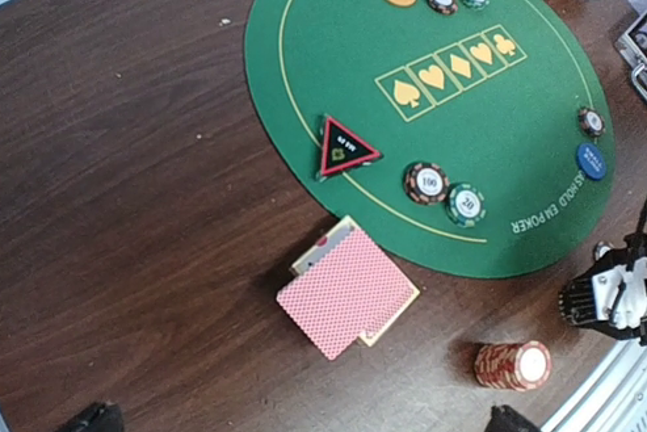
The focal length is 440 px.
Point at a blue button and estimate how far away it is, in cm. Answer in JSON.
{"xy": [589, 158], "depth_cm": 45.4}
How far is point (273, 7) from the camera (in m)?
0.453
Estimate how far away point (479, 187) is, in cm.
41.9
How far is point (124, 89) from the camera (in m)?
0.398
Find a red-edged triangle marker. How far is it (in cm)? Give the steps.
Location: (347, 151)
Edges: (322, 146), (378, 152)
Apparent size = √((378 - 322)² + (152 - 146)²) = 56 px
Real size ≈ 5.3 cm
Distance from the camera = focal length × real size / apparent size = 440 × 5.3 / 56 = 41.6 cm
